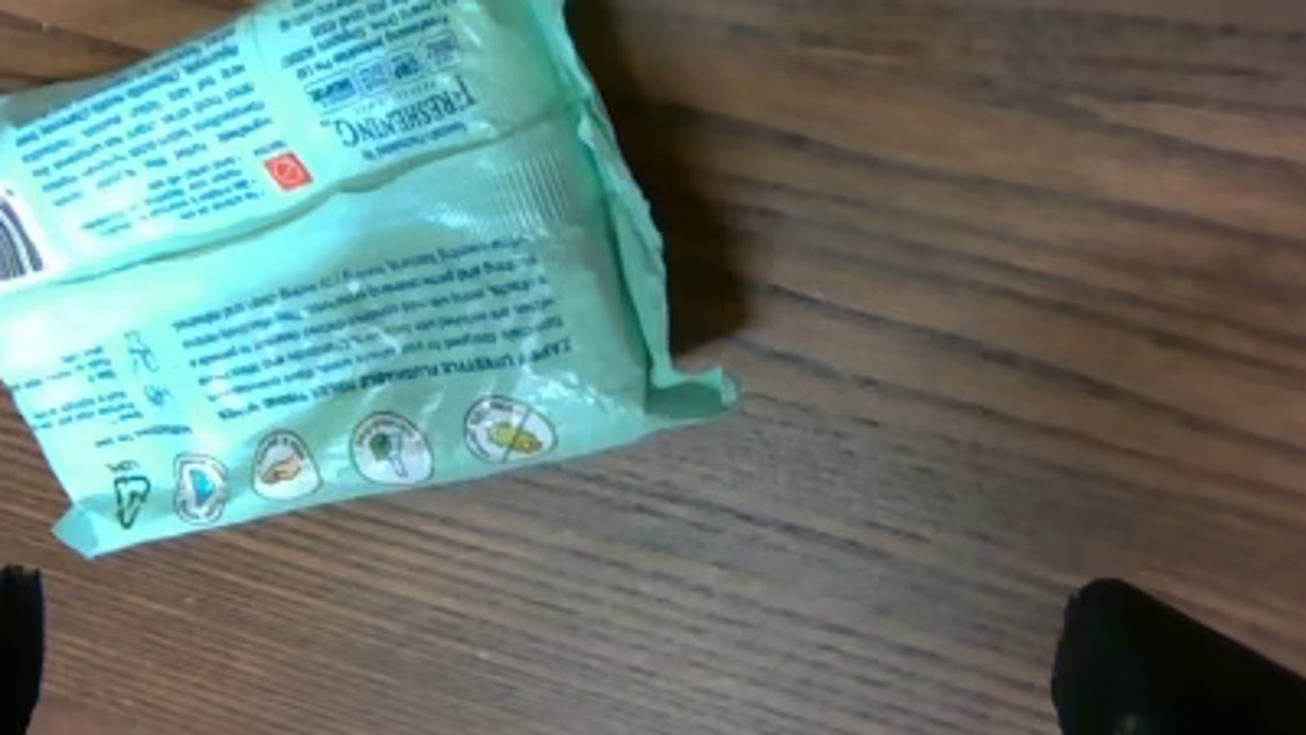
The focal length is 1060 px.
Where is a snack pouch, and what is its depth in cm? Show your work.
Location: (292, 240)
Edge pixels: (237, 24), (449, 480)
Size in the image = √((449 - 237)² + (480 - 24)²) = 503 px
Physical size ≈ 6.8 cm
Distance = focal length · physical size / size in the image = 1060 · 6.8 / 503 = 14.3 cm
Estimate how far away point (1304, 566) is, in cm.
14.7
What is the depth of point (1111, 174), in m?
0.135
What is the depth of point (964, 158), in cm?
13.9
